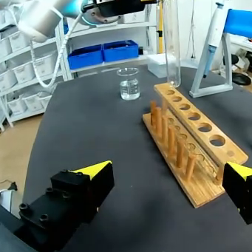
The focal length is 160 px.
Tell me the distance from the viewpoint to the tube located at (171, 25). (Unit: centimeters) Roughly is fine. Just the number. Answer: 16
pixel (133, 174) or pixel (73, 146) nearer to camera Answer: pixel (133, 174)
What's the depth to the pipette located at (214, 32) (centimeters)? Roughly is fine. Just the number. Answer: 27
